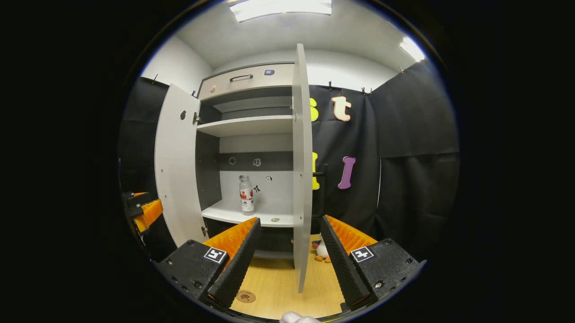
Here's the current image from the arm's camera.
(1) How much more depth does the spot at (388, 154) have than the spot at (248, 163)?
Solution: 22.5 cm
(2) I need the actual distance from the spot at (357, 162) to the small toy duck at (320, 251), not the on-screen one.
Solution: 89.1 cm
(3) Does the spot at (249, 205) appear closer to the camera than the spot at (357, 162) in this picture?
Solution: Yes
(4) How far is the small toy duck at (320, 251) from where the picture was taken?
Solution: 69.2 cm
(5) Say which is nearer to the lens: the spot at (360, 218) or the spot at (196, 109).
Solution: The spot at (196, 109)
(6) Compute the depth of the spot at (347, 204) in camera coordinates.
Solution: 119.7 cm
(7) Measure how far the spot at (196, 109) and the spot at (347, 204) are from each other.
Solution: 135.8 cm
